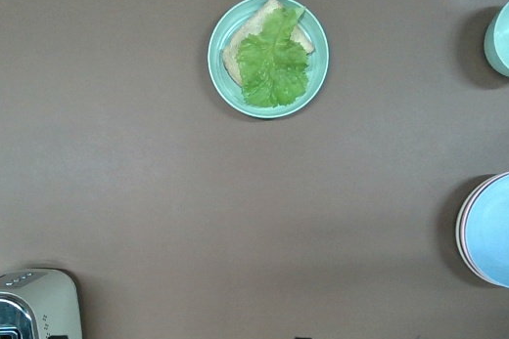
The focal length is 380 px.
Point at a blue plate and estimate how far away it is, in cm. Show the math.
Position in the image: (239, 13)
Opposite edges: (208, 56), (328, 56)
Apparent size = 328 − 208 = 120 px
True size ≈ 19.6 cm
Distance from the camera = focal length × true size ÷ apparent size = 380 × 19.6 ÷ 120 = 62.1 cm
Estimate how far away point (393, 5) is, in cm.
62.5
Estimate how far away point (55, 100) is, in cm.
64.9
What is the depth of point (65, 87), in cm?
64.7
